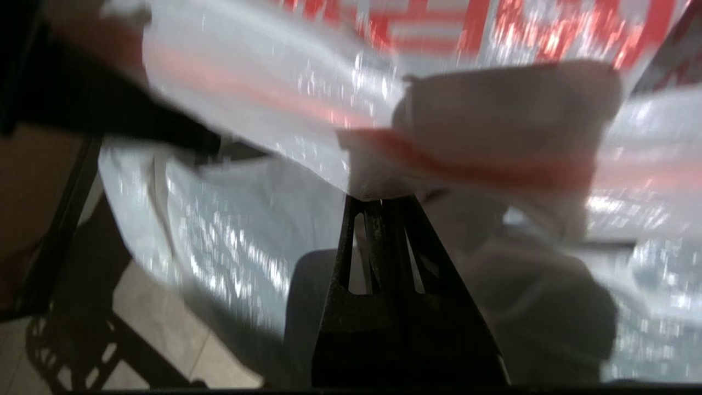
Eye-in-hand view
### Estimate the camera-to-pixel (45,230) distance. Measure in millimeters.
554 mm.

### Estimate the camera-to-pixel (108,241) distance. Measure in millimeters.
561 mm.

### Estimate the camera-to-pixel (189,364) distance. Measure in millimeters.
500 mm.

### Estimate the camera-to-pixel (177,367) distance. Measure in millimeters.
505 mm.

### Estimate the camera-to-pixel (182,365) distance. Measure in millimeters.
503 mm.

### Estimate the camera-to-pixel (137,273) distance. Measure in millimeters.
539 mm.

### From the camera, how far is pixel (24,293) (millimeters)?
571 mm.

